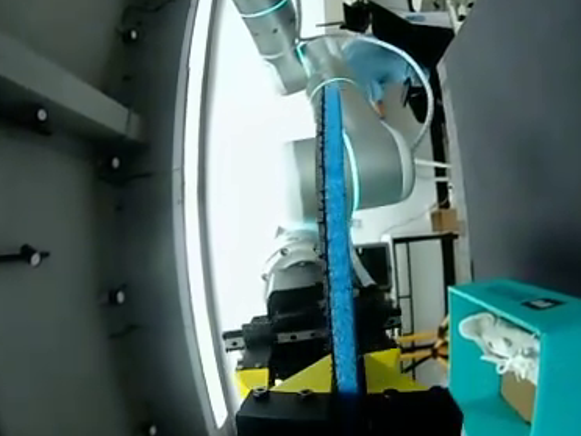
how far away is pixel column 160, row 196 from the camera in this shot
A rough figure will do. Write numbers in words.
ten feet
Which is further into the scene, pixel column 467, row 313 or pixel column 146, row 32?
pixel column 146, row 32
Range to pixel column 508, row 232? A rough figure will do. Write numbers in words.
two feet
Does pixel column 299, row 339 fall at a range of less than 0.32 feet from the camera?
nope
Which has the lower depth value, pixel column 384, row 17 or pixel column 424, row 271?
pixel column 384, row 17
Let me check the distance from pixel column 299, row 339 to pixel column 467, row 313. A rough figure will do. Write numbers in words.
two feet
